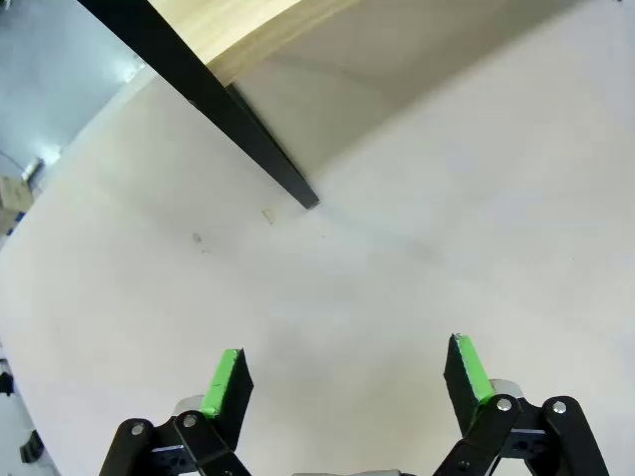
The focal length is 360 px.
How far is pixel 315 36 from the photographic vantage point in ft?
0.936

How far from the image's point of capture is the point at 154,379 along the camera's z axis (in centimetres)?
26.2

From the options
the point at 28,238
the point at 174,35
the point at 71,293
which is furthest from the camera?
the point at 28,238

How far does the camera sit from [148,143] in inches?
11.75

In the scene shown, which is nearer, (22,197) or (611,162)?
(611,162)

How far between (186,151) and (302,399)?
0.218 metres

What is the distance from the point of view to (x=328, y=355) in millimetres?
241

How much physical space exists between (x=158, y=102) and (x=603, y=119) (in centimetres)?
39.8

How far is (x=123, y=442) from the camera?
0.082 metres

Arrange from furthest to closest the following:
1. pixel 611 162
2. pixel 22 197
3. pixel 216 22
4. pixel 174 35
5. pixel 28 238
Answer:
pixel 22 197
pixel 28 238
pixel 611 162
pixel 216 22
pixel 174 35

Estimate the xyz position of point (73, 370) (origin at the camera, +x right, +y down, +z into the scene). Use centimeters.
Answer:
(-23.7, 12.8, 28.0)

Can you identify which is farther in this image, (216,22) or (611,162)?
(611,162)

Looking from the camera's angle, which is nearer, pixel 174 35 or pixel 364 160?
pixel 174 35

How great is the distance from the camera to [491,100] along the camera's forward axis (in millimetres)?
246

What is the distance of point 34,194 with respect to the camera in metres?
1.509

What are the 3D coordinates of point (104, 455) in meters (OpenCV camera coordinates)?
(-0.206, 0.209, 0.262)

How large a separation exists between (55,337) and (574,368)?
1.510 feet

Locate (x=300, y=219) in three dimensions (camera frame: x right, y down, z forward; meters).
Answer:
(-0.012, -0.013, 0.260)

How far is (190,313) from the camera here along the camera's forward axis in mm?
265

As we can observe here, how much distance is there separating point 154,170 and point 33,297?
0.207 meters

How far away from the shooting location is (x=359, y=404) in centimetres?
23.2

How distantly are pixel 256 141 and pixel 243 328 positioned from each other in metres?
0.155

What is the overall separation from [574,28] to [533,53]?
7.0 centimetres
